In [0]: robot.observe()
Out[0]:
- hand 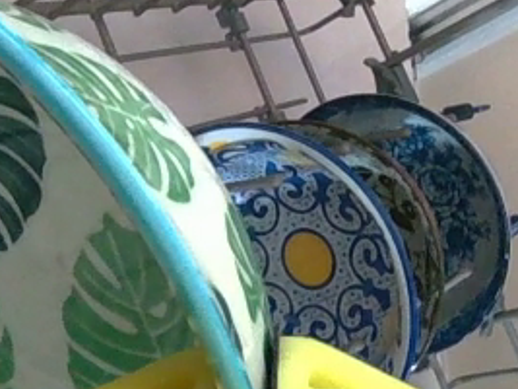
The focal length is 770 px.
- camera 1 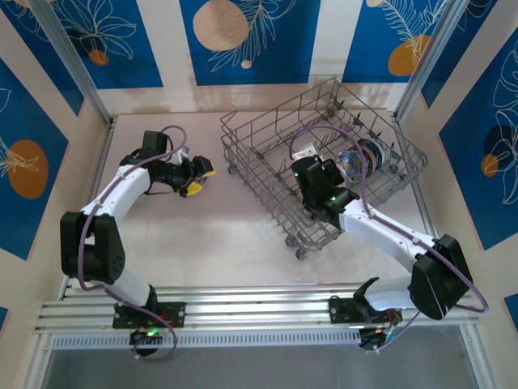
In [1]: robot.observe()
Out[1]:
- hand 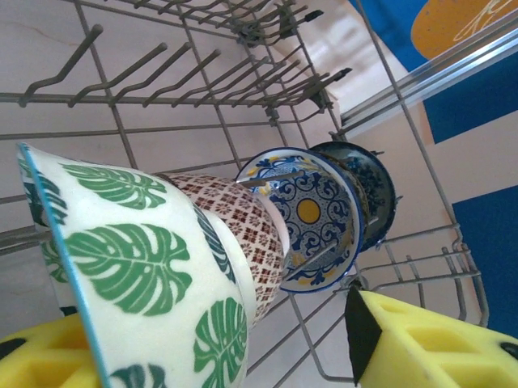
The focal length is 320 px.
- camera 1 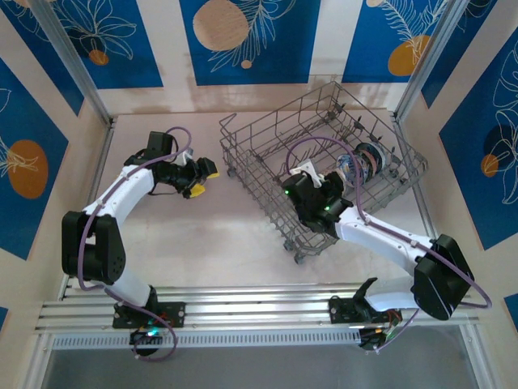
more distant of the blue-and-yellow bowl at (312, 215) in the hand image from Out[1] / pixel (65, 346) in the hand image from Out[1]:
The blue-and-yellow bowl at (312, 215) in the hand image from Out[1].
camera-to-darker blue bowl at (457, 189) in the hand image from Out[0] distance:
12.2 inches.
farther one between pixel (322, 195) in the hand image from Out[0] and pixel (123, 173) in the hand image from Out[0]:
Pixel (322, 195) in the hand image from Out[0].
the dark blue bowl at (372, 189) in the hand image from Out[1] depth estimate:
11.9 inches.
